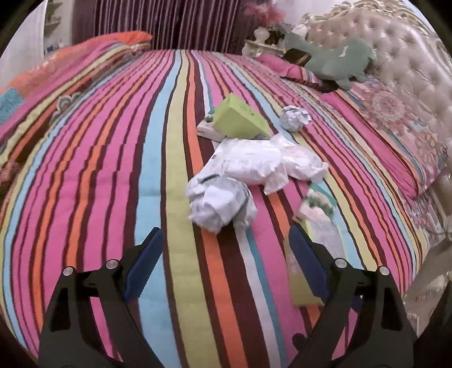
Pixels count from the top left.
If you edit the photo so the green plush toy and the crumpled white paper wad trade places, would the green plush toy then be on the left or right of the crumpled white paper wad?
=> left
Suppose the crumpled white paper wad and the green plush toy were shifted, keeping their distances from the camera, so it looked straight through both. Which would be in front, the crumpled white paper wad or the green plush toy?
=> the crumpled white paper wad
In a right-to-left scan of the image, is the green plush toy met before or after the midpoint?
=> before
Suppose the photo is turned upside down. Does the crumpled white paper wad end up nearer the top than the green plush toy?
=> yes
